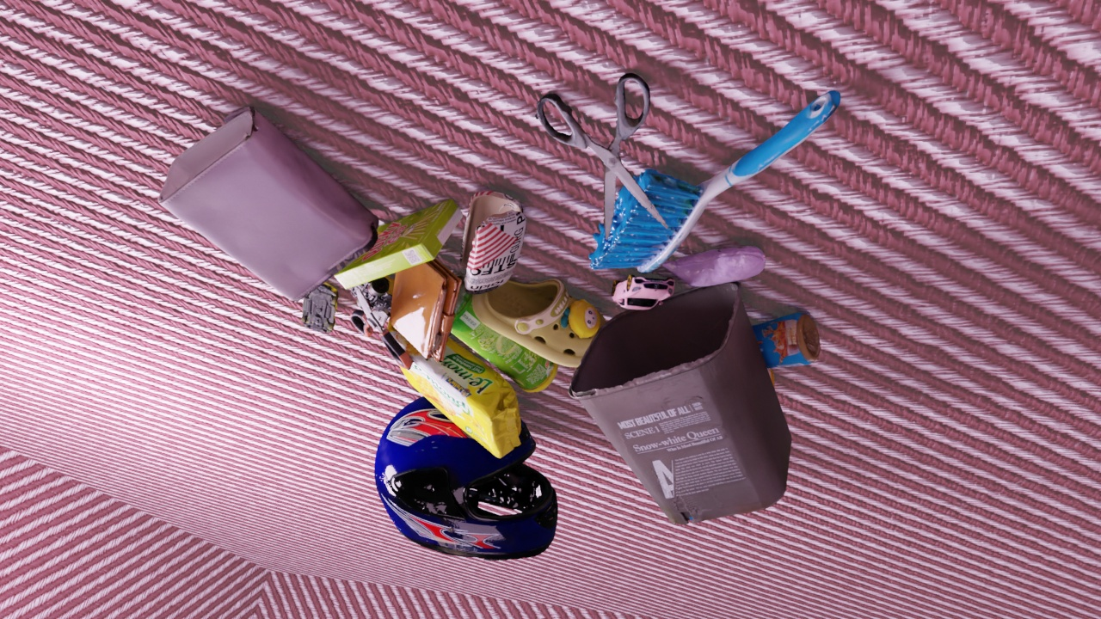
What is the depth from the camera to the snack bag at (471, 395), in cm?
117.8
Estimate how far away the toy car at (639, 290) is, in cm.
93.7
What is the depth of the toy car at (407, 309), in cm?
109.4
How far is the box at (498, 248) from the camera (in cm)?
92.7
